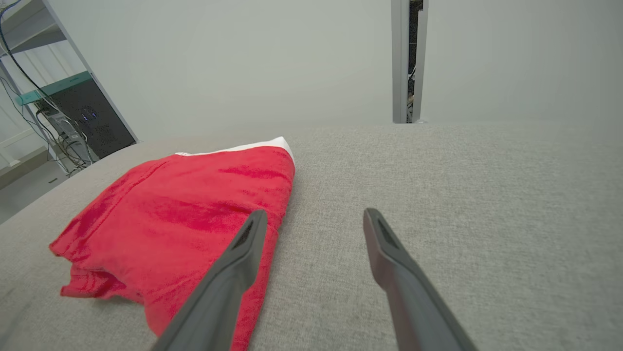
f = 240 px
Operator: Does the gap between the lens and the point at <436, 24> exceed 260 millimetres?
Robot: Yes.
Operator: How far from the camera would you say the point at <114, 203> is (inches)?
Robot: Roughly 7.8 inches.
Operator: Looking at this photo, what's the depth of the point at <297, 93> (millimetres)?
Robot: Roughly 641 millimetres.
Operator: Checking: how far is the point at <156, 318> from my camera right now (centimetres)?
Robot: Roughly 13.7 centimetres.
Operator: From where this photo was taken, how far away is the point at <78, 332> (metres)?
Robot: Roughly 0.172 metres.
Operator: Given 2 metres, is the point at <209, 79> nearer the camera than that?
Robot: Yes.
